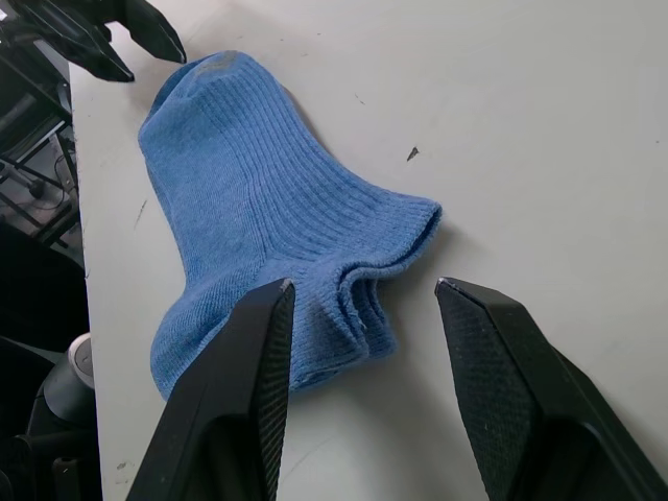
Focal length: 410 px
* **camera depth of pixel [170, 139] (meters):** 0.207
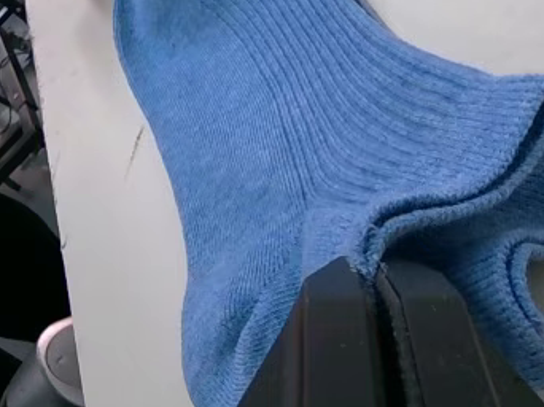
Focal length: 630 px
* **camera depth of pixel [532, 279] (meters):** 0.109
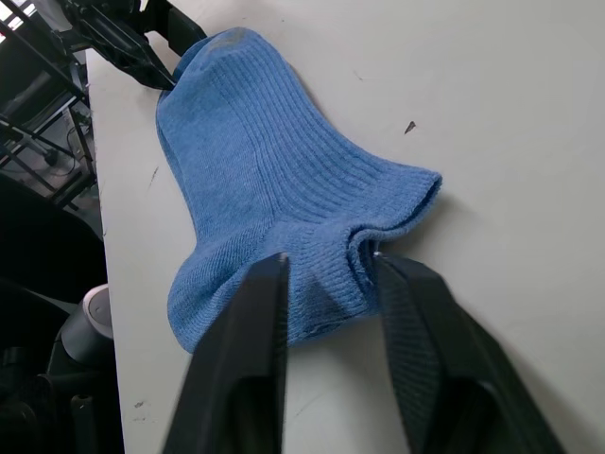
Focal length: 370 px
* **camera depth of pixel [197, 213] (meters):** 0.171
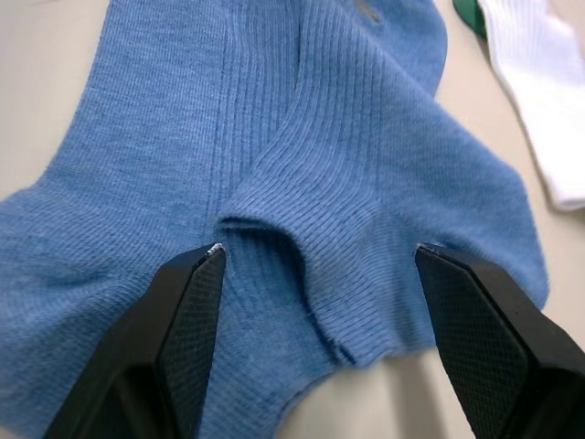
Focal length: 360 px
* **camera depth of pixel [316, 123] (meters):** 0.121
